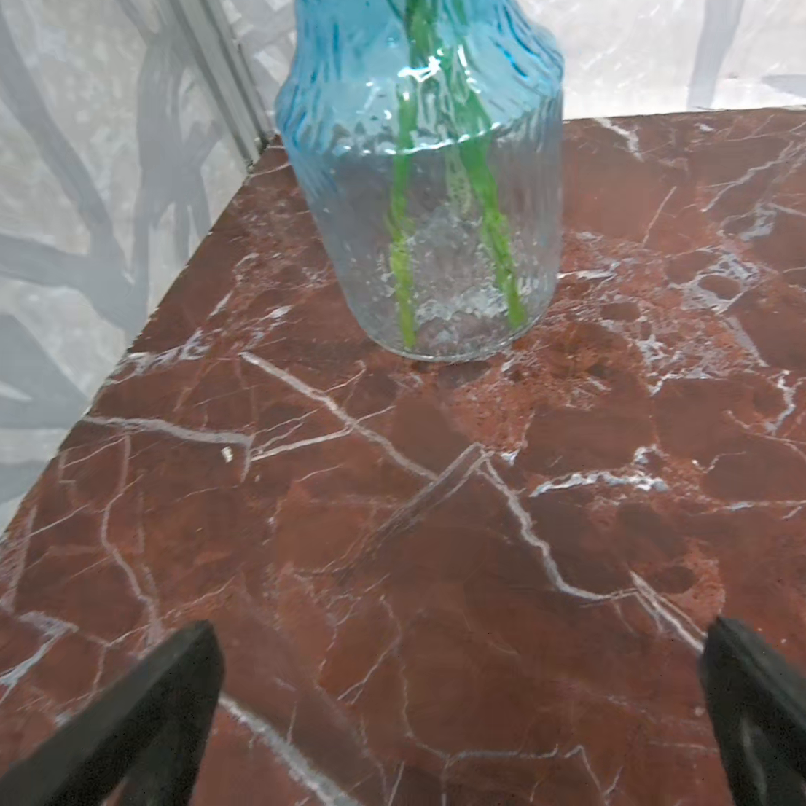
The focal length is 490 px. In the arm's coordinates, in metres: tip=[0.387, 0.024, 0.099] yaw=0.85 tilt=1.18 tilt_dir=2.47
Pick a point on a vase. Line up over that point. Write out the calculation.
Vase: at (428, 218)
Spot straight below the gripper: (496, 715)
Gap right in the picture: about -0.013 m
Gap up in the picture: about 0.143 m
Picture right, in the arm's axes = (cos(yaw), sin(yaw)) = (cos(0.85), sin(0.85)) = (0.660, 0.751)
Picture up, in the arm's axes = (-sin(yaw), cos(yaw)) = (-0.751, 0.660)
Move = gap right * picture right + gap up * picture up = -0.013 * (0.660, 0.751) + 0.143 * (-0.751, 0.660) = (-0.116, 0.085) m
Target = tip + move = (0.387, 0.024) + (-0.116, 0.085) = (0.271, 0.109) m
Distance to move = sqrt((-0.116)^2 + 0.085^2) = 0.144 m
Lined up before moving (within 0.02 m)? 0.144 >= 0.02, so no
